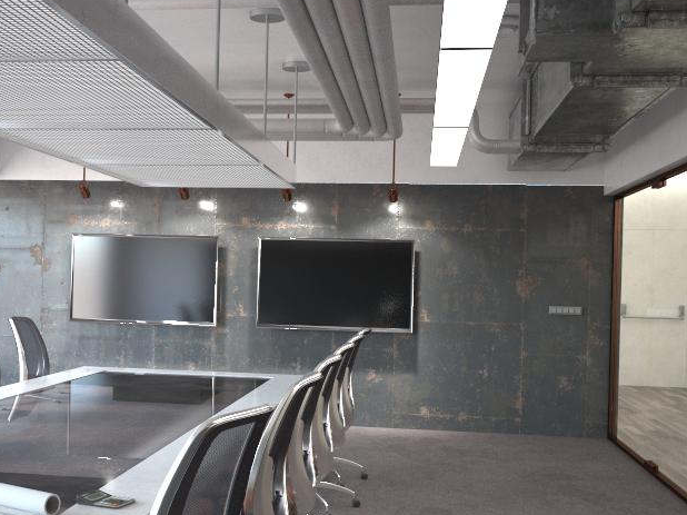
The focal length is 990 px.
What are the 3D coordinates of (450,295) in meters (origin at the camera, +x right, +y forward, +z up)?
(1.10, 10.26, -0.39)

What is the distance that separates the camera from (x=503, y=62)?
27.4ft

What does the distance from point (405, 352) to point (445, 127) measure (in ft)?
15.1

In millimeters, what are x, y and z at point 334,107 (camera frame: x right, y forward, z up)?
(-74, 7369, 1112)

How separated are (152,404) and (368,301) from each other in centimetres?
464

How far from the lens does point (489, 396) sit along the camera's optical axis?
33.5ft

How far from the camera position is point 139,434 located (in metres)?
4.67

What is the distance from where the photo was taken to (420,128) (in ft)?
33.9

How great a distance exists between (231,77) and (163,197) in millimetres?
2021

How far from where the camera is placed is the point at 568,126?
7337 millimetres

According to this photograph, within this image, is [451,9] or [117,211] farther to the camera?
[117,211]

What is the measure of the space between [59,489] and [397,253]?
7025 mm

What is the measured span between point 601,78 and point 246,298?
5.62 m

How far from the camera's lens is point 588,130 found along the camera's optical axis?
7541 mm

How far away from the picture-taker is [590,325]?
33.3ft

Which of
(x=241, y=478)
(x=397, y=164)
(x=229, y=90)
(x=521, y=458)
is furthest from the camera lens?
(x=397, y=164)

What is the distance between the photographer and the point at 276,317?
33.7 feet

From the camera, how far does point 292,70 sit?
8.50m

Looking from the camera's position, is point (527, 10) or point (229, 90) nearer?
point (527, 10)

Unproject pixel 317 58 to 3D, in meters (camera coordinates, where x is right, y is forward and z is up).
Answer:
(-0.16, 5.79, 1.16)

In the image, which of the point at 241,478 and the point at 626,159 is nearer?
the point at 241,478

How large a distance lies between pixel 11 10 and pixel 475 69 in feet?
7.01

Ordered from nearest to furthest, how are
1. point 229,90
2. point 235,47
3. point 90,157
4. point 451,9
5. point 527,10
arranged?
point 451,9
point 527,10
point 90,157
point 235,47
point 229,90
